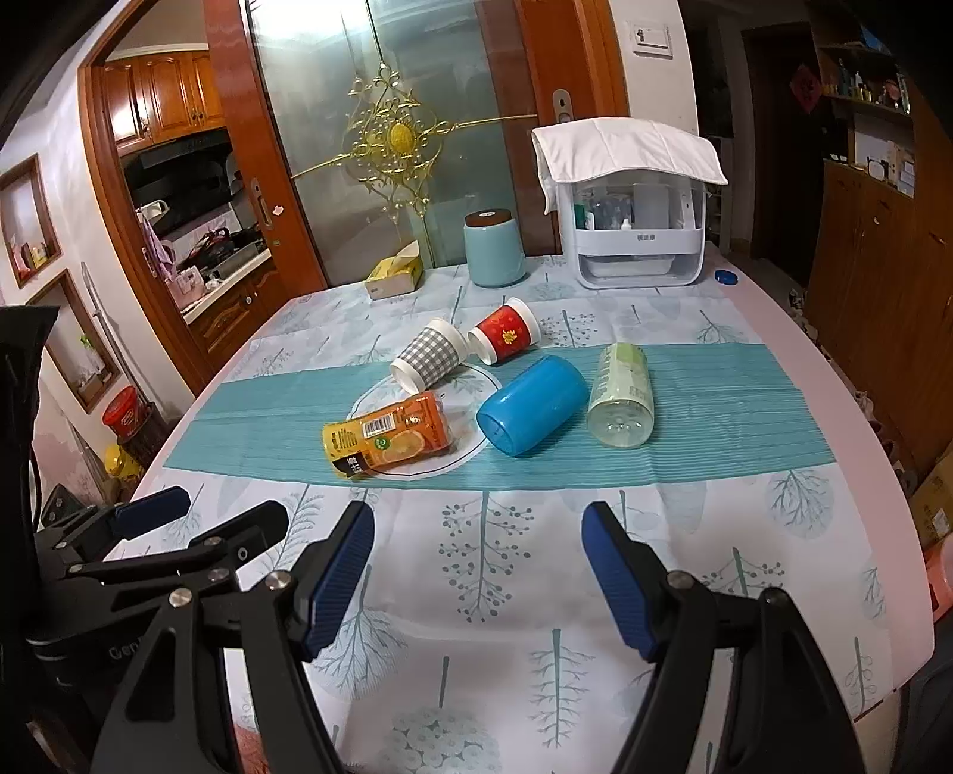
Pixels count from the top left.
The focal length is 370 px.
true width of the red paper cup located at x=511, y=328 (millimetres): 61
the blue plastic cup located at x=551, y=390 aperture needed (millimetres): 64
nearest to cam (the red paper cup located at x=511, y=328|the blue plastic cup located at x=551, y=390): blue plastic cup
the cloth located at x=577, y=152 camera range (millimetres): 431
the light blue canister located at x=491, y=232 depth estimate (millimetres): 598
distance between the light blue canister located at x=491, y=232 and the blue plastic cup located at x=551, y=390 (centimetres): 38.9
